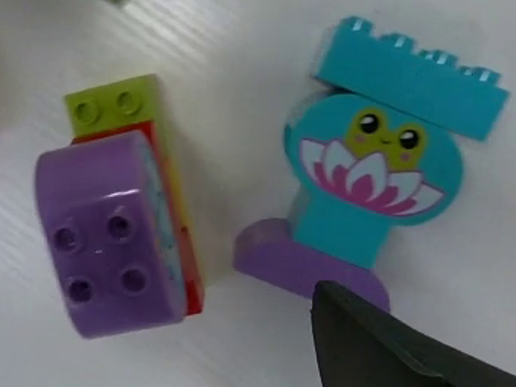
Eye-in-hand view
moving the gripper right: does that increase its distance from the purple rounded brick @ (x=101, y=197)? Yes
Would a 8 cm advance of the gripper leave its fingertips short of the spot where they're even with the purple rounded brick @ (x=101, y=197)? No
